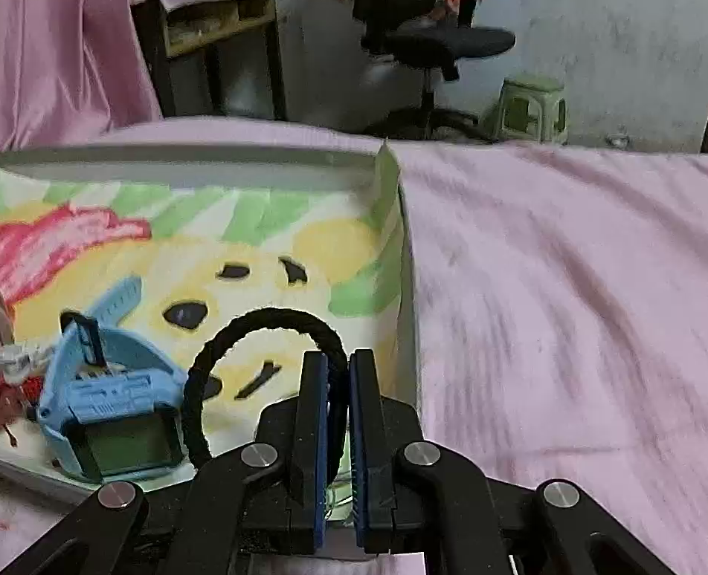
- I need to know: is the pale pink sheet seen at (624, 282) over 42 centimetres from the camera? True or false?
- False.
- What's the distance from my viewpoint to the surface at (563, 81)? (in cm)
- 177.3 centimetres.
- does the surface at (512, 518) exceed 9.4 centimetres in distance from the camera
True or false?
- False.
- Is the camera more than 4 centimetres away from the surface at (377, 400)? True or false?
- True.
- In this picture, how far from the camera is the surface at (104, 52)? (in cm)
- 73.3 centimetres.
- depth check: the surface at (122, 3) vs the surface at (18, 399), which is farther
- The surface at (122, 3).
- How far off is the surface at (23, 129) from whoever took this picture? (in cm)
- 61.5 centimetres.
